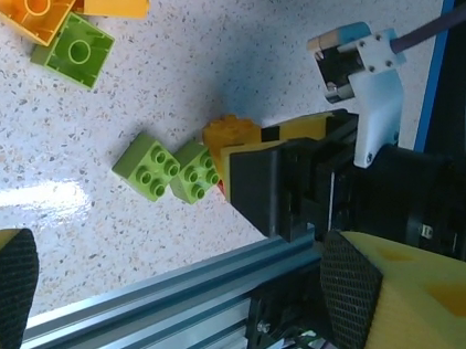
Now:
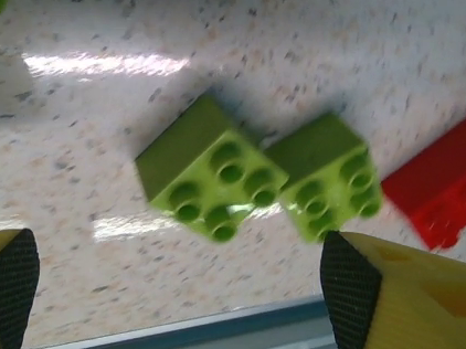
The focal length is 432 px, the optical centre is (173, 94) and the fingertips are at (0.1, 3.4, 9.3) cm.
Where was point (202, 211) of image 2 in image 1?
[151, 178]
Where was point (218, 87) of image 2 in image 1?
[145, 129]
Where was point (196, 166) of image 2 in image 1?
[145, 158]
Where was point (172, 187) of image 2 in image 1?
[136, 169]
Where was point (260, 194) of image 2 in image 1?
[171, 169]
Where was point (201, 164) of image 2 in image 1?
[147, 156]
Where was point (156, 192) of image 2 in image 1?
[128, 175]
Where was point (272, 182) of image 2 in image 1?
[175, 164]
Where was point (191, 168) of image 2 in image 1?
[143, 159]
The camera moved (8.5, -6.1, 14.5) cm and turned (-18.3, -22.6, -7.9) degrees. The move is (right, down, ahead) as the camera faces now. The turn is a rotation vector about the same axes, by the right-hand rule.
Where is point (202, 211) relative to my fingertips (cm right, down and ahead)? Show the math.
Same point in image 1: (151, 178)
Lens distortion: small
Corrected for the turn = (151, 178) rotated by (18.3, 22.6, 7.9) degrees = (326, 46)
Disparity in y = 46 − 211 = -165 px
Pixels from centre = 46 − 94 = -48 px
Depth = (focal length × move down − pixels from centre × move ahead) / disparity = (432 × (-6.1) − (-48) × 14.5) / (-165) = (-2635.2 − (-696)) / (-165) = -1939.2 / (-165) = 11.8 cm
Right of the camera = (x − centre x) × depth / focal length = (202 − 173) × 11.8 / 432 = 0.8 cm
Down from the camera = (y − centre y) × depth / focal length = (211 − 94) × 11.8 / 432 = 3.2 cm
From the fingertips = (right, down, depth) − fingertips = (0.8, 3.2, 11.8) − (0.1, 3.4, 9.3) = (0.7, -0.2, 2.5) cm
Between the fingers? no
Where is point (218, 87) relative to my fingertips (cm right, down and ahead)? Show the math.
Same point in image 1: (145, 129)
Lens distortion: small
Corrected for the turn = (145, 129) rotated by (18.3, 22.6, 7.9) degrees = (329, -6)
Disparity in x = 329 − 218 = 111 px
Pixels from centre = 329 − 173 = 156 px
Depth = (focal length × move right − pixels from centre × move ahead) / disparity = (432 × 8.5 − 156 × 14.5) / 111 = (3672 − 2262) / 111 = 1410 / 111 = 12.7 cm
Right of the camera = (x − centre x) × depth / focal length = (218 − 173) × 12.7 / 432 = 1.3 cm
Down from the camera = (y − centre y) × depth / focal length = (87 − 94) × 12.7 / 432 = -0.2 cm
From the fingertips = (right, down, depth) − fingertips = (1.3, -0.2, 12.7) − (0.1, 3.4, 9.3) = (1.2, -3.6, 3.4) cm
Between the fingers? no
